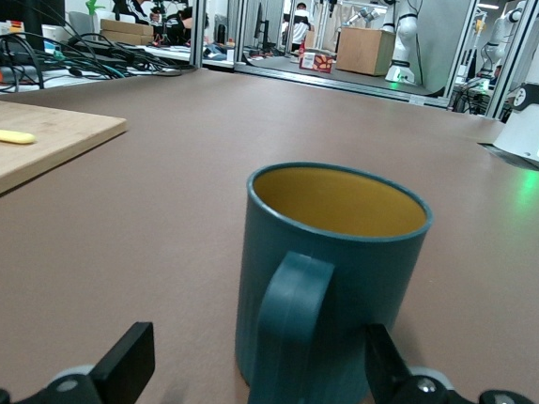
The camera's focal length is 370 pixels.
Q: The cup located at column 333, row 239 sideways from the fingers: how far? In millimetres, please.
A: right: 28 millimetres
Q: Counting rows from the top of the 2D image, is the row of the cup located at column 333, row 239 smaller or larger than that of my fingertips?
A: smaller
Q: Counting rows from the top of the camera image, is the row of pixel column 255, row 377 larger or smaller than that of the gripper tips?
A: larger
